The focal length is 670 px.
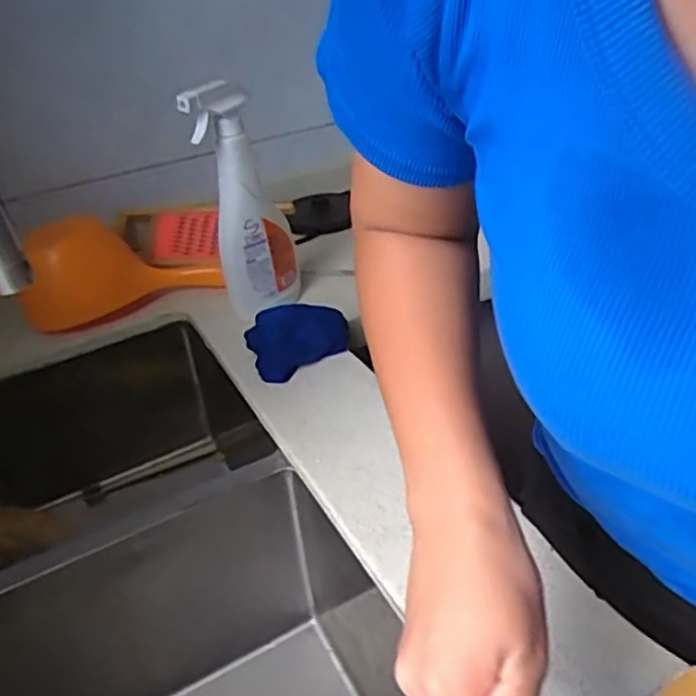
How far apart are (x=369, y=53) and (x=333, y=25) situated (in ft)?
0.096

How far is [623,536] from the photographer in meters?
0.358

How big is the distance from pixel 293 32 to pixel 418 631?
0.991 metres

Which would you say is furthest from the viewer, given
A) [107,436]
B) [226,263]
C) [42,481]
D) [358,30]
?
[107,436]

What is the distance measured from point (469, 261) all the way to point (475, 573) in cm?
18.2

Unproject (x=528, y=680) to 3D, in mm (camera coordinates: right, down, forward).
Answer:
(71, 131, 264)

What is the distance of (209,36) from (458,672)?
3.080 ft

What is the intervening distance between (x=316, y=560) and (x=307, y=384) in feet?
0.565

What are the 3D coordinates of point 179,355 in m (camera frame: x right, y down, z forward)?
(-0.289, 0.013, 1.150)

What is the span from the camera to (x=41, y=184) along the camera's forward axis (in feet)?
3.025

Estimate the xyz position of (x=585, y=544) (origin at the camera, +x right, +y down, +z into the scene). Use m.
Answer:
(0.142, 0.117, 0.399)

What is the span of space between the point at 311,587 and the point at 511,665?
426 mm

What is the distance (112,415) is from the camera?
3.404 ft

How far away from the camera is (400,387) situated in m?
0.362

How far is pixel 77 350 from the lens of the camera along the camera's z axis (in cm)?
80.6

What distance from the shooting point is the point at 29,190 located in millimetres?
893

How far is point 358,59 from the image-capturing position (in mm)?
311

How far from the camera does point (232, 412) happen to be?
0.954 meters

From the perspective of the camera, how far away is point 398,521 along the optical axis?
1.676 feet

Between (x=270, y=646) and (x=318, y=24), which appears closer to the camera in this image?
(x=270, y=646)

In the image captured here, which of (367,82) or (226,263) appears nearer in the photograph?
(367,82)

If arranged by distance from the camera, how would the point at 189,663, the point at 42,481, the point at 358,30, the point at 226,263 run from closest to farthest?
the point at 358,30 < the point at 189,663 < the point at 226,263 < the point at 42,481
